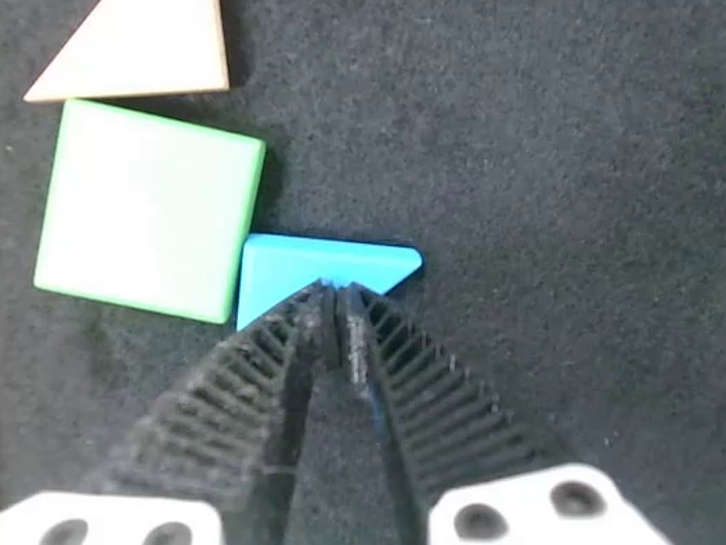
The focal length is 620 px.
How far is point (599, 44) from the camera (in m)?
0.130
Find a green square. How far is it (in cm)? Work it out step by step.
Location: (152, 212)
Endpoints: (49, 191), (248, 231)
Size in pixels = sqrt((248 - 49)^2 + (231 - 191)^2) = 203 px
Physical size ≈ 3.7 cm
Distance = focal length * physical size / size in pixels = 620 * 3.7 / 203 = 11.3 cm
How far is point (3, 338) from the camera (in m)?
0.129
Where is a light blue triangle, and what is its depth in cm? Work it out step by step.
Location: (350, 262)
Endpoints: (240, 283), (396, 245)
Size in pixels = sqrt((396 - 240)^2 + (283 - 245)^2) = 161 px
Physical size ≈ 3.2 cm
Distance = focal length * physical size / size in pixels = 620 * 3.2 / 161 = 12.3 cm
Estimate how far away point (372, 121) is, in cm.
12.8
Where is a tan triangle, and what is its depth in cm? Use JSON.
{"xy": [143, 28], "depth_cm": 11.7}
